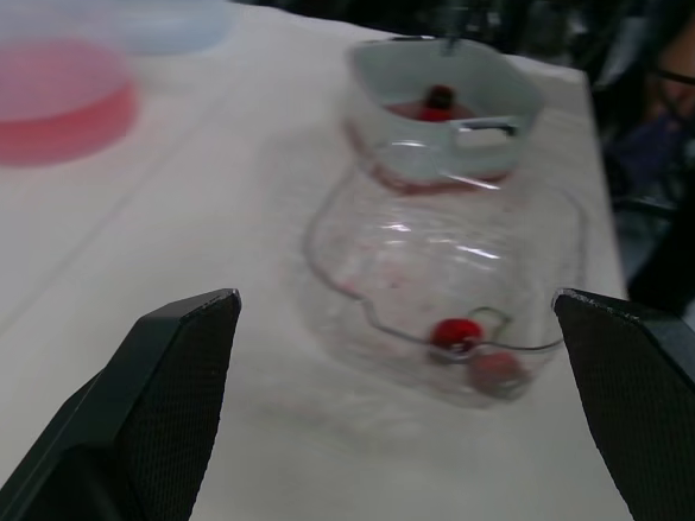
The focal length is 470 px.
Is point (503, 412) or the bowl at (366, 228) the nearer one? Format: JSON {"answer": "point (503, 412)"}
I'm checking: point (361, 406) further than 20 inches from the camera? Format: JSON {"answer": false}
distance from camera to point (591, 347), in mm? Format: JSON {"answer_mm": 85}
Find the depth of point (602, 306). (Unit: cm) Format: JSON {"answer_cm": 8.2}
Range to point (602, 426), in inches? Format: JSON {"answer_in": 3.1}
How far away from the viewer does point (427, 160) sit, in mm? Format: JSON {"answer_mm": 383}
